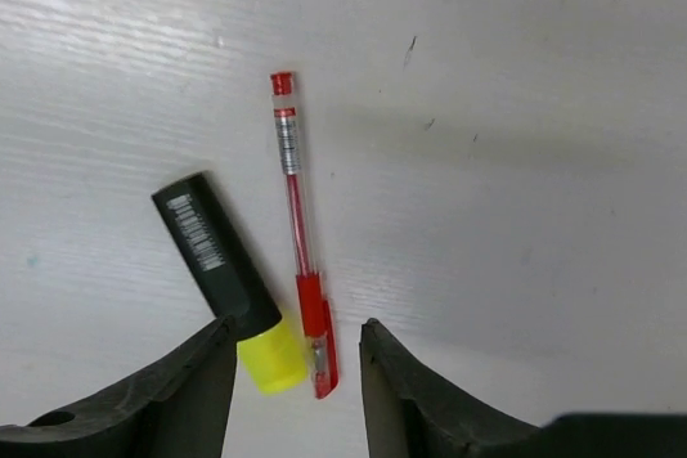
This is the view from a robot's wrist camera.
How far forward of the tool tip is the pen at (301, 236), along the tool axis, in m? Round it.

0.07 m

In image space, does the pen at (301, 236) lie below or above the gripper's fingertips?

above

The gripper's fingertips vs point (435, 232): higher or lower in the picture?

lower

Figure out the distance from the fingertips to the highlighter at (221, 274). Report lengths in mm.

73 mm

